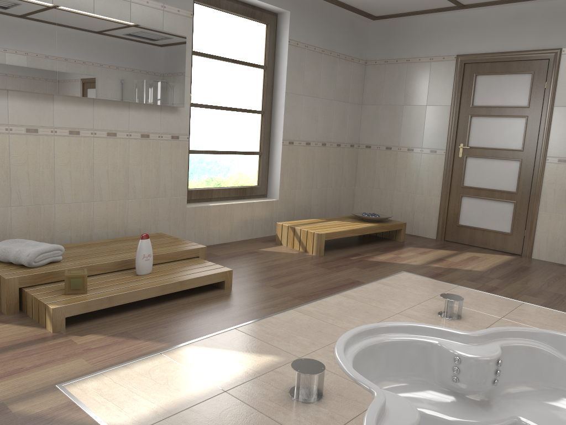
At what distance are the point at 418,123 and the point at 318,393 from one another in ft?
14.7

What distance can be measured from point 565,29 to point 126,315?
4811 mm

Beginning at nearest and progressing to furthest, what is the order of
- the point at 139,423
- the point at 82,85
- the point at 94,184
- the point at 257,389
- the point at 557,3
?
the point at 139,423 < the point at 257,389 < the point at 82,85 < the point at 94,184 < the point at 557,3

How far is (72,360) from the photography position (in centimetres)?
232

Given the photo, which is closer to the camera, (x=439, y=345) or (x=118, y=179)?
(x=439, y=345)

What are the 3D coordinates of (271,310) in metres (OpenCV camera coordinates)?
(-0.08, 0.63, 3.16)

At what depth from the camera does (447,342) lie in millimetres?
2934

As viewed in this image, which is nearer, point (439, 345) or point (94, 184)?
point (439, 345)

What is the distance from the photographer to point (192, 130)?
4.71 m

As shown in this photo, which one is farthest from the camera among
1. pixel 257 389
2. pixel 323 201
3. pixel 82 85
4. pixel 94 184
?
pixel 323 201

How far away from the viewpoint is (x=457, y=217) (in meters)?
5.69

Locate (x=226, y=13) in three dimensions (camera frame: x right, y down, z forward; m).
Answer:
(-0.56, -1.95, 4.81)

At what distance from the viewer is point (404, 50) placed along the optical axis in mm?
5972

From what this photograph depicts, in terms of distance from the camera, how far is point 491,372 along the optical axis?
2794 mm

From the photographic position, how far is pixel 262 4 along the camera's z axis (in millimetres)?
4962

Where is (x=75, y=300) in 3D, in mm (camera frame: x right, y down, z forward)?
(-1150, 489, 2716)

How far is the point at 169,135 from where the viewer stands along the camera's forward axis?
4313 millimetres

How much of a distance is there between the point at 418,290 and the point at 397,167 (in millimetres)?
2679

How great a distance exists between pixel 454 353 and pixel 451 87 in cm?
370

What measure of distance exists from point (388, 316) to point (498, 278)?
162 centimetres

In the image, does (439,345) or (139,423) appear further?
(439,345)

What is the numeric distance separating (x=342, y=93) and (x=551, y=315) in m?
3.64

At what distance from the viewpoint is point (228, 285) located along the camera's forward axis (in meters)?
3.53
